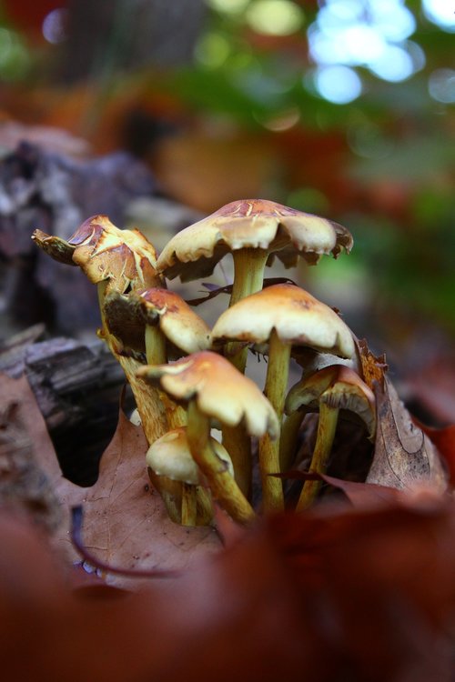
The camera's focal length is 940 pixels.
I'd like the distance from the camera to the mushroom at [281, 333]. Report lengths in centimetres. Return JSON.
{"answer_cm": 21.9}
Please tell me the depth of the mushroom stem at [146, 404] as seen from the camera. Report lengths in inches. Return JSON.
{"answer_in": 10.0}
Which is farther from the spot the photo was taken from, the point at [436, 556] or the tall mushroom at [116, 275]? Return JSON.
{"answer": "tall mushroom at [116, 275]"}
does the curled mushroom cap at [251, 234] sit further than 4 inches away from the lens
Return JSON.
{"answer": true}
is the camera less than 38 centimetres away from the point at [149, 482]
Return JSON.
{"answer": true}
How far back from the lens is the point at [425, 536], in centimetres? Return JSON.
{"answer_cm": 16.9}
